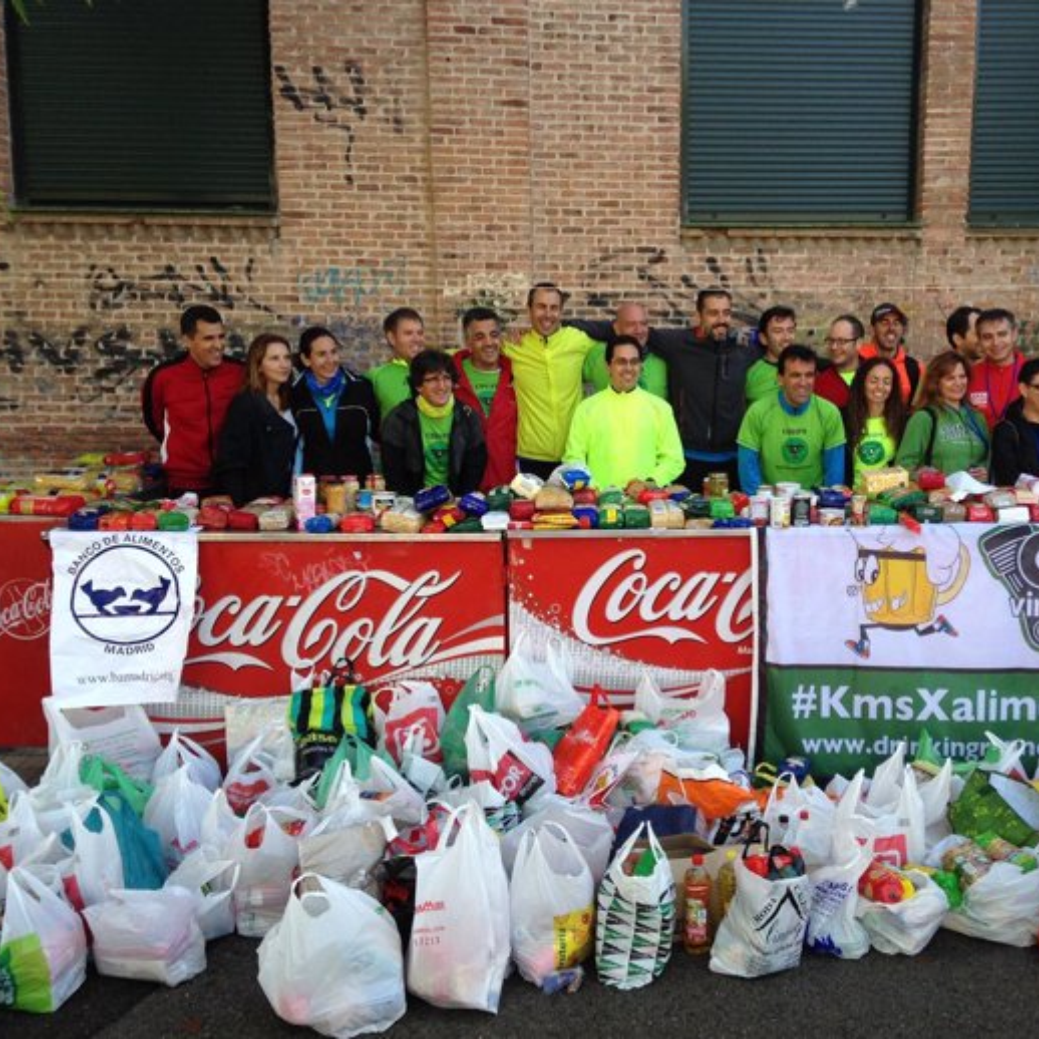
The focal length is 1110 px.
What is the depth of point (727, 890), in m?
4.07
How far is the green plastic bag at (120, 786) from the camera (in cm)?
452.0
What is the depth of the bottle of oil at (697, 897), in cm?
398.5
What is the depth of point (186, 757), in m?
4.91
